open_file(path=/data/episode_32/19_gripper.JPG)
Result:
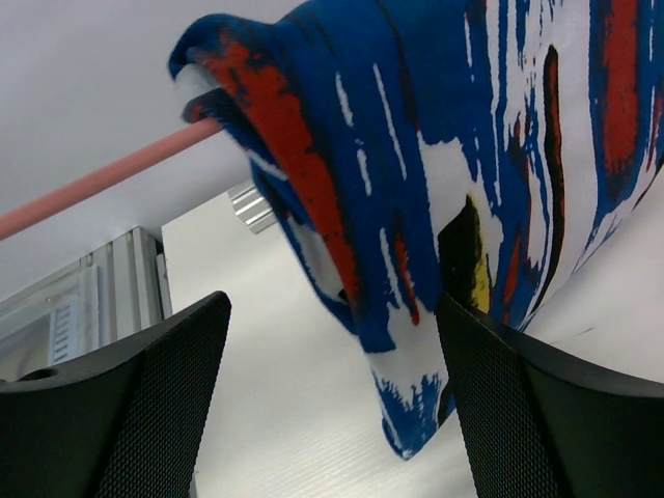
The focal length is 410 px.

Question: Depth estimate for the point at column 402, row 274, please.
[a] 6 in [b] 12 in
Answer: a

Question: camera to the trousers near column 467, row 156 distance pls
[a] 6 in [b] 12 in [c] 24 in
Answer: a

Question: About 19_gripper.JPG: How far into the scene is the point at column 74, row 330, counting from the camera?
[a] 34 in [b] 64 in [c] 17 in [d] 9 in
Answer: c

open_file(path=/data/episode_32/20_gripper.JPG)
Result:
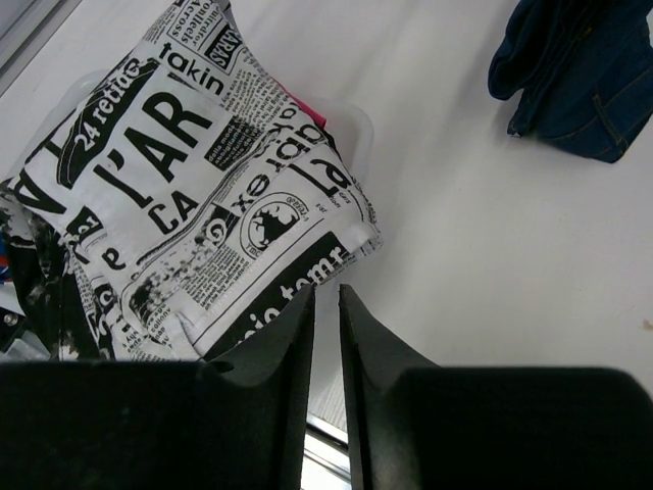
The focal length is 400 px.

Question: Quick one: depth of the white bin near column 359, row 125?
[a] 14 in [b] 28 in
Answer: a

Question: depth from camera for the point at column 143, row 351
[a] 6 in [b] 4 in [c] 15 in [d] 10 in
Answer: d

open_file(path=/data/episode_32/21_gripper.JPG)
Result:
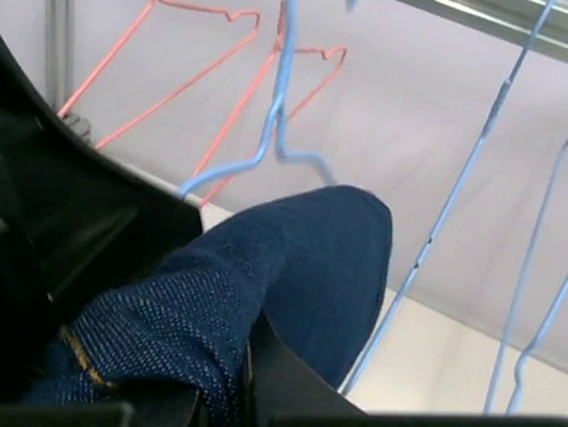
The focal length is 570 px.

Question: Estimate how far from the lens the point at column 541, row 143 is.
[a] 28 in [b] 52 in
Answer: a

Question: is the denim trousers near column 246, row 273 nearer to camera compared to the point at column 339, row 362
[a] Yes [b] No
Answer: a

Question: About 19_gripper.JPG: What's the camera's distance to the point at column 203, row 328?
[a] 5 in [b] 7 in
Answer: a

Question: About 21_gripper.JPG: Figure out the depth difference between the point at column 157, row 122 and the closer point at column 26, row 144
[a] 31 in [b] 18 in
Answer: a

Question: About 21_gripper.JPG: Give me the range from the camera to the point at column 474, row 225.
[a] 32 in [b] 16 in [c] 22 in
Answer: a

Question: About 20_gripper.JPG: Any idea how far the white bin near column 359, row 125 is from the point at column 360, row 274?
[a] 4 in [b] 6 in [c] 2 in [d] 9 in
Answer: b

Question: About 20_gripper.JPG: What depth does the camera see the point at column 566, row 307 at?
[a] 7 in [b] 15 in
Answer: b

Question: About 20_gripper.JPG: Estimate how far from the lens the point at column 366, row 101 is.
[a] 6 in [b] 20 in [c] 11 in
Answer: b

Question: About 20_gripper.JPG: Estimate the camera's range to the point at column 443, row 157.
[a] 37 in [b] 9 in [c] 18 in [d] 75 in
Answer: c

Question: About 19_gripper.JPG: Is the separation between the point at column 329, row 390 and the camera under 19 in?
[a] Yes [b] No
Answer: a

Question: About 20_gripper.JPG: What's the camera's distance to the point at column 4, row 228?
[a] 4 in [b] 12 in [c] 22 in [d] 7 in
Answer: b

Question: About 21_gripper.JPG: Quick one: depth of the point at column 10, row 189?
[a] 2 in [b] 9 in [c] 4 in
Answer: c

